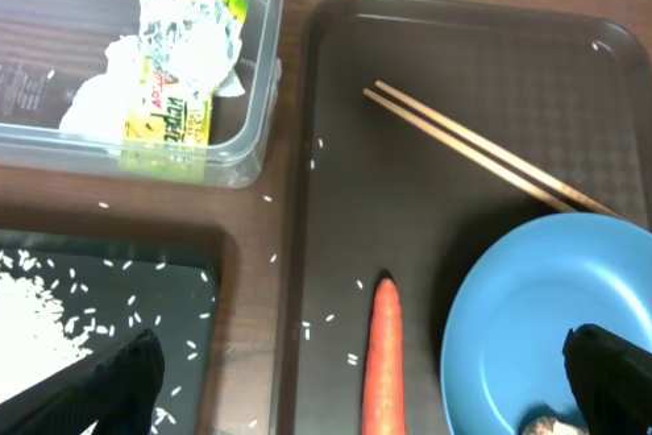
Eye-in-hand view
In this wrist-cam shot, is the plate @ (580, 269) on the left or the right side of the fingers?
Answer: right
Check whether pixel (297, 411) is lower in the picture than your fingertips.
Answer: yes
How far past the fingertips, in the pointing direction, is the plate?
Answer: 19 cm
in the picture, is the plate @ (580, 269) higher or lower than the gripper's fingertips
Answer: higher
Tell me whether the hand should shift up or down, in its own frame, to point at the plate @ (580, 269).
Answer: down
